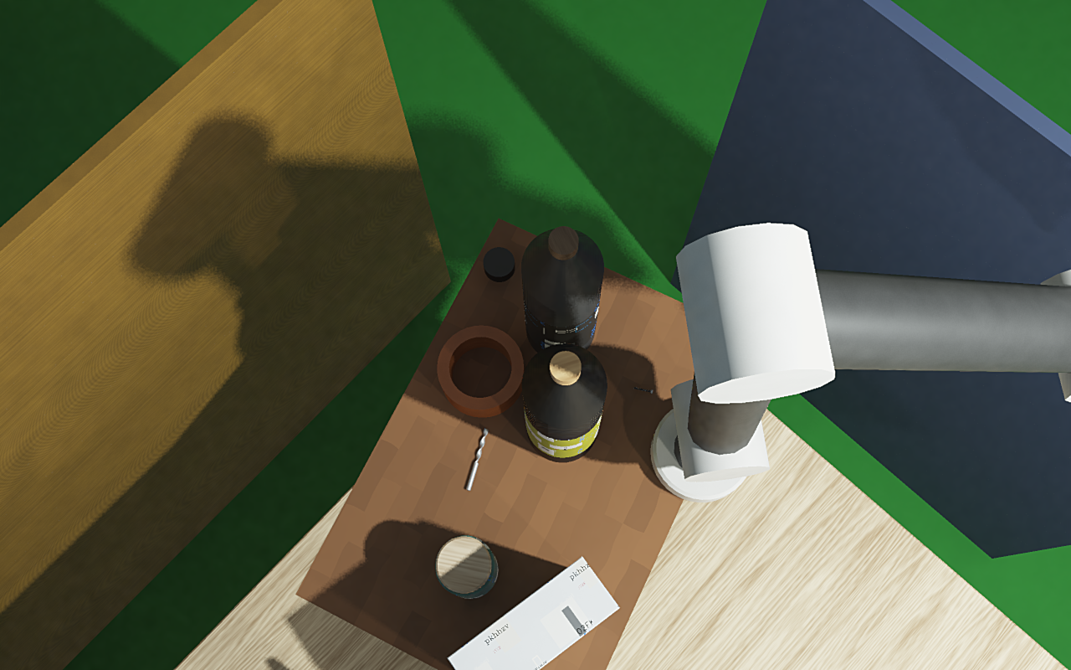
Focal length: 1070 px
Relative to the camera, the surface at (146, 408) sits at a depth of 1.58 m.
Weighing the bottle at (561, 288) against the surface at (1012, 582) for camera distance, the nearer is the bottle at (561, 288).
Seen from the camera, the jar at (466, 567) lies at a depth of 1.16 m.
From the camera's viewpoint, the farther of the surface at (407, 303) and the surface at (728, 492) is the surface at (407, 303).
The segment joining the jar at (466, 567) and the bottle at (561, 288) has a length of 0.32 m.
